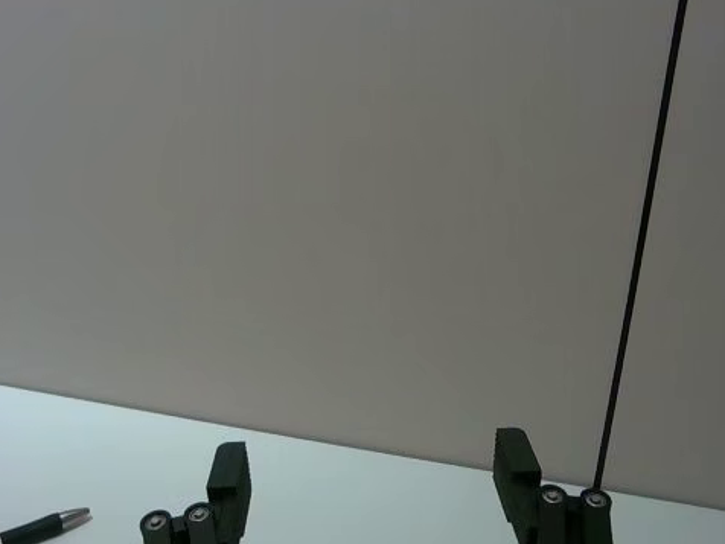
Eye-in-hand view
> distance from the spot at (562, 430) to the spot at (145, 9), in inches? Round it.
Close to 15 inches.
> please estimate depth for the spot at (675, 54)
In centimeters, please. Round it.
Close to 31 centimeters.
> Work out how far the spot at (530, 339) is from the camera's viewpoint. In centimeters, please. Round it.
38 centimeters, roughly.
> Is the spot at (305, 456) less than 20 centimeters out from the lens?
no
